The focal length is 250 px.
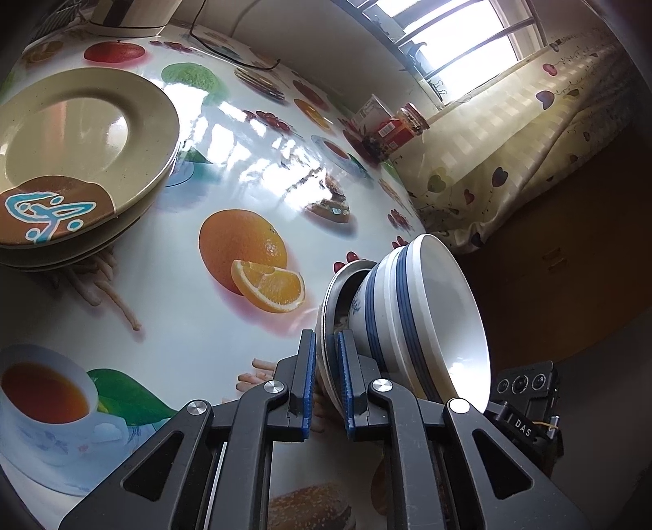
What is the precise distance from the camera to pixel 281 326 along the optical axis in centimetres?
15.2

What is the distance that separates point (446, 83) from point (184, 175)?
0.804 meters

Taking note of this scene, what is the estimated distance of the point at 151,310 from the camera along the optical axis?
10.0cm

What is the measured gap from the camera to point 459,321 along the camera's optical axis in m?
0.166

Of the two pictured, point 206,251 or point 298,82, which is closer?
point 206,251

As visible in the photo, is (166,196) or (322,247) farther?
(322,247)

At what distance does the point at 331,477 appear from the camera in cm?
12.0

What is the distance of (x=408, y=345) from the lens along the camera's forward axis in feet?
0.319

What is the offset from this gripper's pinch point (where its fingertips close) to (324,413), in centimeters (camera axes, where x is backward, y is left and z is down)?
(-1.2, 0.0, 5.4)

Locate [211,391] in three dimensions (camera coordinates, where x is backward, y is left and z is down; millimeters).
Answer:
(-104, 56, 58)

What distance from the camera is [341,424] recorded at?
14.7cm

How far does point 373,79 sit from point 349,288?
638 mm

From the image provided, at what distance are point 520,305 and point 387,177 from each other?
0.803m

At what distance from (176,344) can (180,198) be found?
0.294ft

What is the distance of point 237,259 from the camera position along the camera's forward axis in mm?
149

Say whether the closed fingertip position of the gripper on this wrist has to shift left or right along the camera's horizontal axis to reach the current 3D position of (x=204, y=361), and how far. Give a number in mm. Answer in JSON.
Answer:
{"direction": "left", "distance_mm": 59}

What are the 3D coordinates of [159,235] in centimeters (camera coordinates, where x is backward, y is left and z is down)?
(-11.7, 9.2, -2.1)

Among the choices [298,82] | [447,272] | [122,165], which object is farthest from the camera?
[298,82]

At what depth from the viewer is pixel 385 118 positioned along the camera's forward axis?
43.3cm

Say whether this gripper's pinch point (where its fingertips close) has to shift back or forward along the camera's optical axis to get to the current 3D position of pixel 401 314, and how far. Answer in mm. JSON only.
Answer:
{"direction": "back", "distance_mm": 30}

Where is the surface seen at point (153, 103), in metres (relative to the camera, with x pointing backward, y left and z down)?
(-0.105, 0.111, -0.110)

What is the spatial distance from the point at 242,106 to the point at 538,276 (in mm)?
1100

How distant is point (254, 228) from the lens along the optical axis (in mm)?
169

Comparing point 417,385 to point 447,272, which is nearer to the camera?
point 417,385

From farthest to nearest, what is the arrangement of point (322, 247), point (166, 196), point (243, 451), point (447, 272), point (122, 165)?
point (322, 247)
point (447, 272)
point (166, 196)
point (122, 165)
point (243, 451)

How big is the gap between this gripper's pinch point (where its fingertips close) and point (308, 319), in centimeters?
4.0

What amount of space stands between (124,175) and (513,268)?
1168 mm
